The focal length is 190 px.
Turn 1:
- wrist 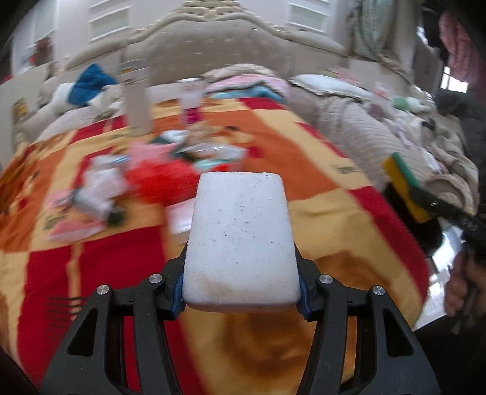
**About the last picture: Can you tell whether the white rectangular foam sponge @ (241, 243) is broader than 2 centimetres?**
Yes.

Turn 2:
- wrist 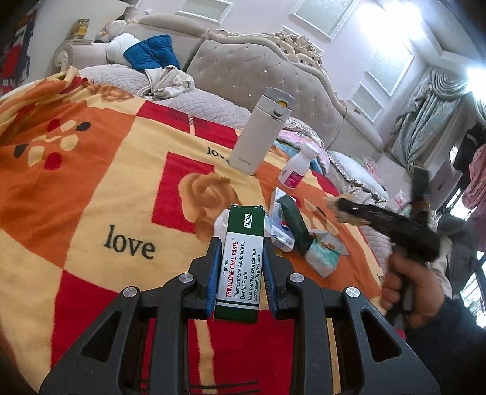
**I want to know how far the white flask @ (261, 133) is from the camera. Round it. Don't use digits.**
Thirty-two centimetres.

